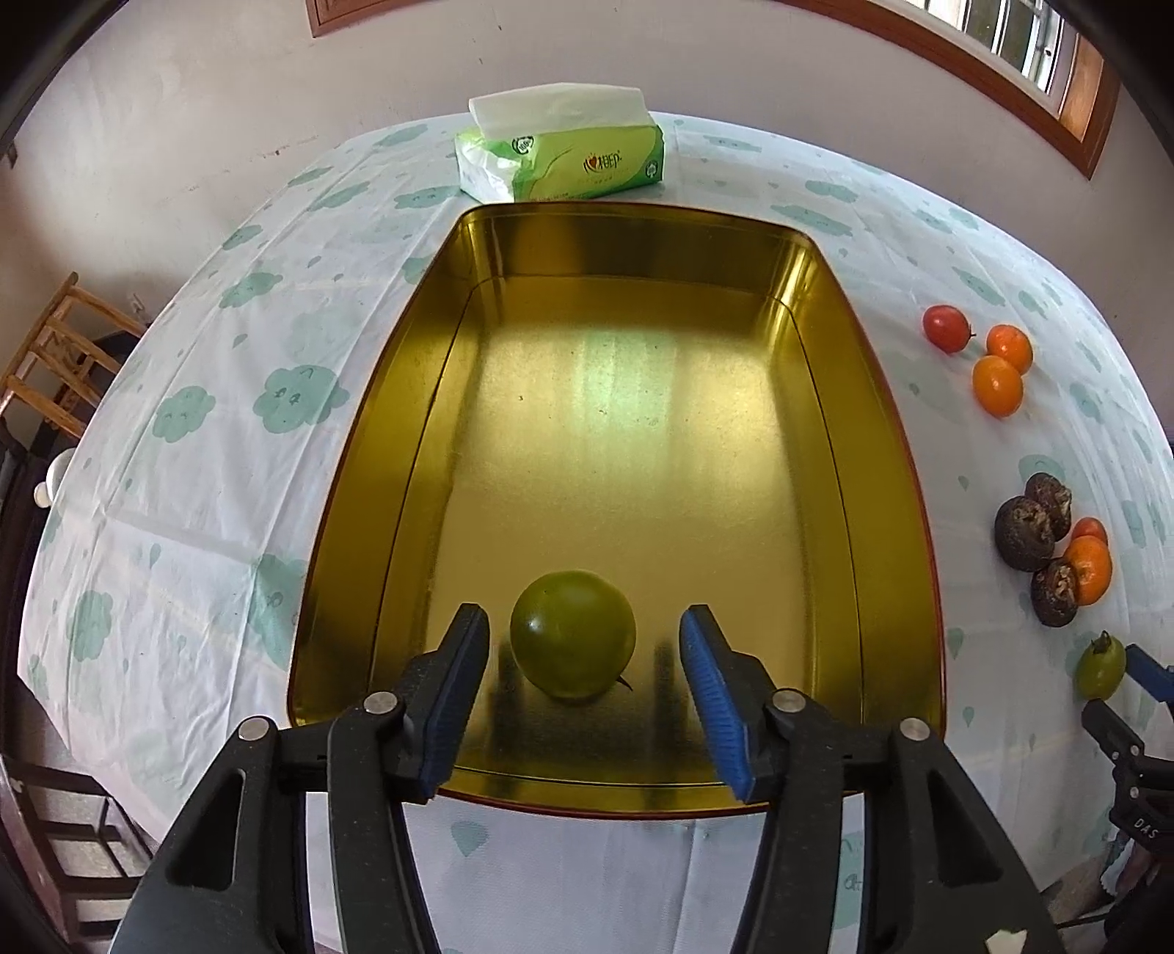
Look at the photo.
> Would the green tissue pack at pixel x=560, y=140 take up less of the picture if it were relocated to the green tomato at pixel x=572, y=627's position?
no
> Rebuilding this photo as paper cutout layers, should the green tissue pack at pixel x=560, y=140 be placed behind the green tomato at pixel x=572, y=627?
yes
